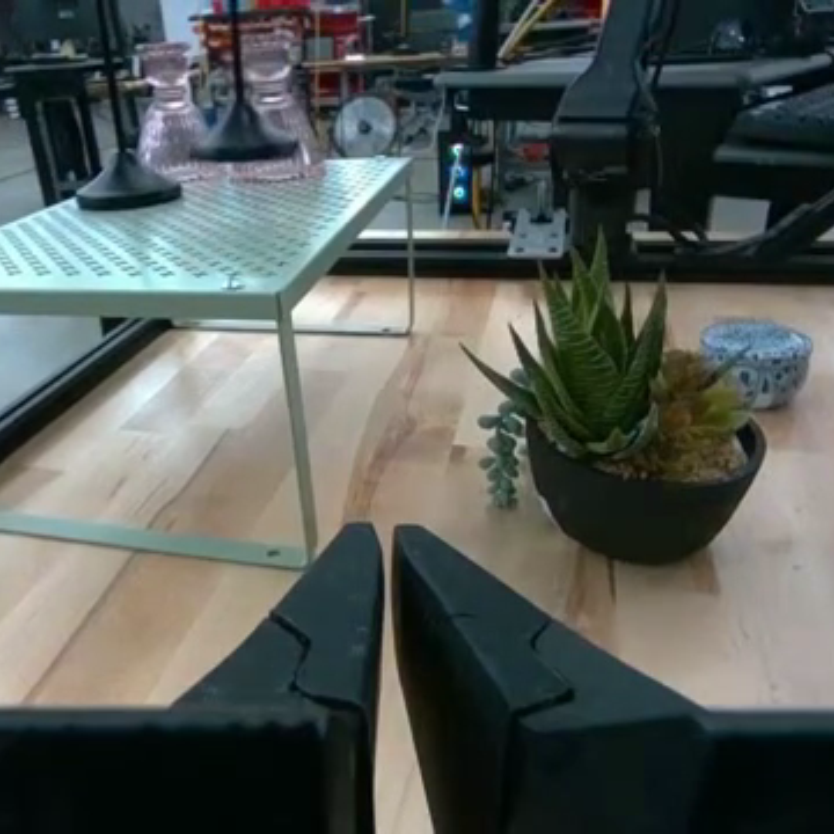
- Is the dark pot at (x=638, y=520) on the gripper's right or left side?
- Right
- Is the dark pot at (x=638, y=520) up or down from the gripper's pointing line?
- Down
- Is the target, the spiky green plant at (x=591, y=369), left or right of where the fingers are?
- Right
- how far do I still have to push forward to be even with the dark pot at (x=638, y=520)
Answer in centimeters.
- 20.1 cm
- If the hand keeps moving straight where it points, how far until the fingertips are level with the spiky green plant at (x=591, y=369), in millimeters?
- 220 mm
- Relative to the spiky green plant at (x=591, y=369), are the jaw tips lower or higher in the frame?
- Lower
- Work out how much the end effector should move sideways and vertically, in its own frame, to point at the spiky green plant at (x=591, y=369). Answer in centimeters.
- Right 10.9 cm / down 3.4 cm
